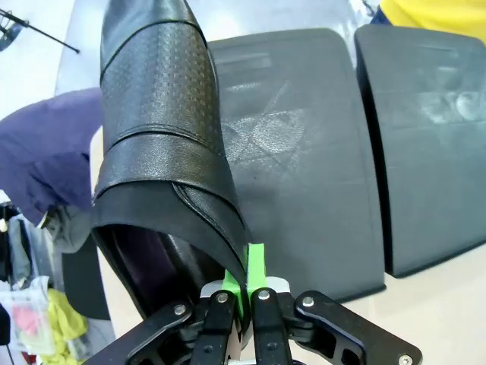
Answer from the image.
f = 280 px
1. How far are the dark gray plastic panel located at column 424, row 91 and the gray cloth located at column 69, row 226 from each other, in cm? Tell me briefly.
98.3cm
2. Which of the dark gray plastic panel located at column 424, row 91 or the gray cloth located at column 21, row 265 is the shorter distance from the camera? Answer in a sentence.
The dark gray plastic panel is nearer the lens.
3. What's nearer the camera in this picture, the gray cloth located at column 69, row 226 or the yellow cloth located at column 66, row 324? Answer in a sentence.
The gray cloth sits closer.
